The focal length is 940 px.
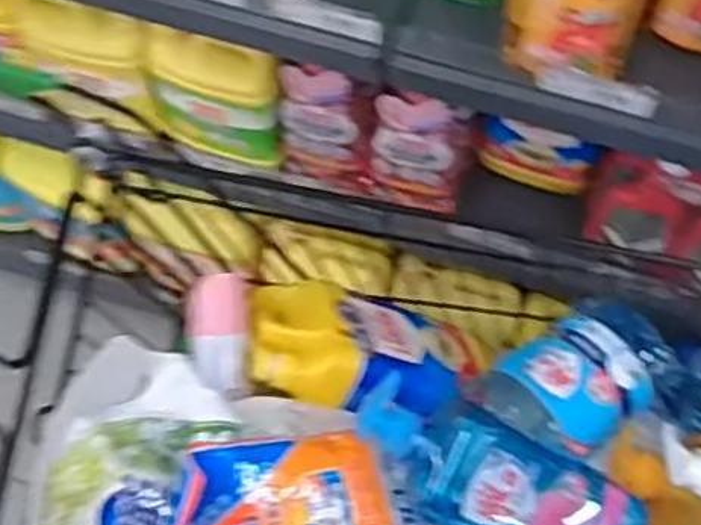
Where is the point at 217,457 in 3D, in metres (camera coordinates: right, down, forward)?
(-0.096, 0.142, 0.700)

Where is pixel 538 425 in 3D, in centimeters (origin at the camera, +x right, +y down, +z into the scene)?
(16.6, 14.3, 81.6)

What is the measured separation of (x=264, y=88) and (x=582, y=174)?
41.1 centimetres

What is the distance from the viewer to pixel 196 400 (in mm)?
761

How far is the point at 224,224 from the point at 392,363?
0.224 meters

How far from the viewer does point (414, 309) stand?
1.016 metres

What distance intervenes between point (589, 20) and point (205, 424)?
459 mm

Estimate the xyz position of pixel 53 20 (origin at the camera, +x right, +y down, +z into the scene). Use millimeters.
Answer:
(-337, -278, 1105)

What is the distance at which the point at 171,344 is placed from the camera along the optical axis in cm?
86.8

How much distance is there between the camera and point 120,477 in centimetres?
69.6

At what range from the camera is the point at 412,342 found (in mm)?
917

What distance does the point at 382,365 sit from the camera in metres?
0.852

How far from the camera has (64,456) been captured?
689 millimetres

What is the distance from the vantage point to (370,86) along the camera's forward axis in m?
1.043

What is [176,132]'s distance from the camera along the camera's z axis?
1.185 m

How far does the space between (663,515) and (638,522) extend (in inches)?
2.72
